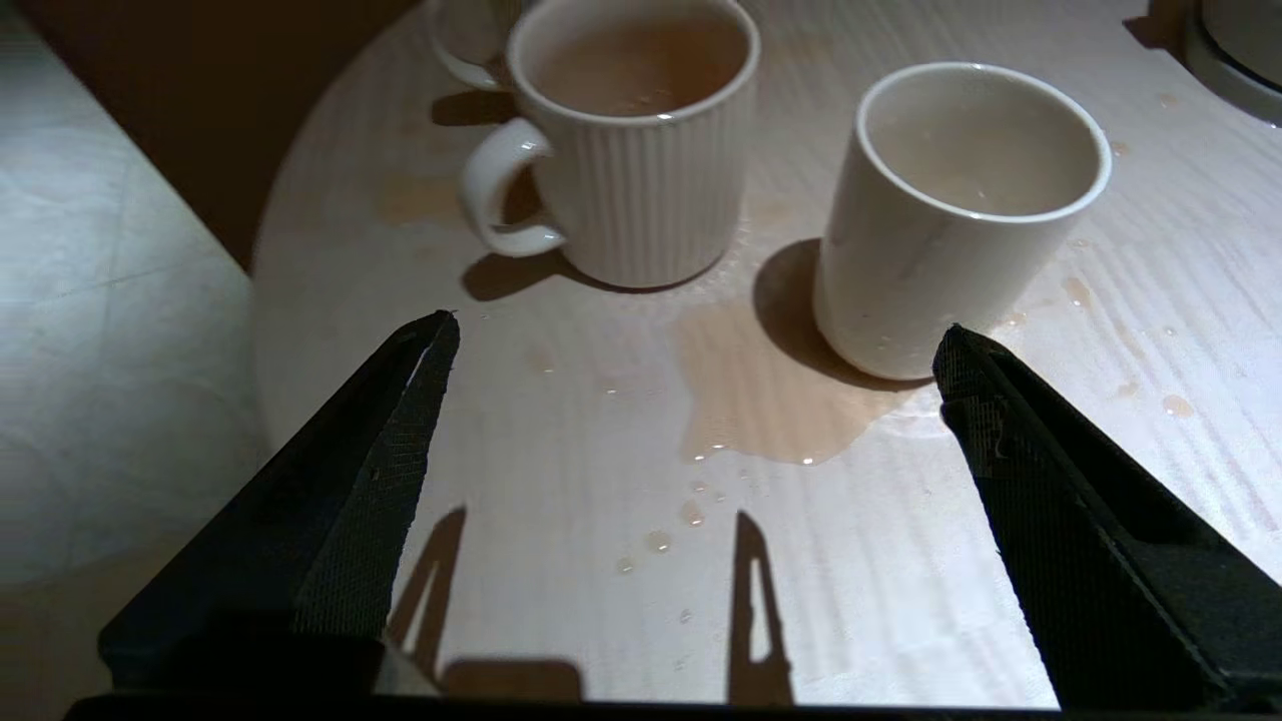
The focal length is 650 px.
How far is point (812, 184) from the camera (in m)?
0.34
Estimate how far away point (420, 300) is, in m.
0.31
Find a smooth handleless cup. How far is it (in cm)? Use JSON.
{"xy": [956, 211], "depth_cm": 19.5}
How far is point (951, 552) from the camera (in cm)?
23.6
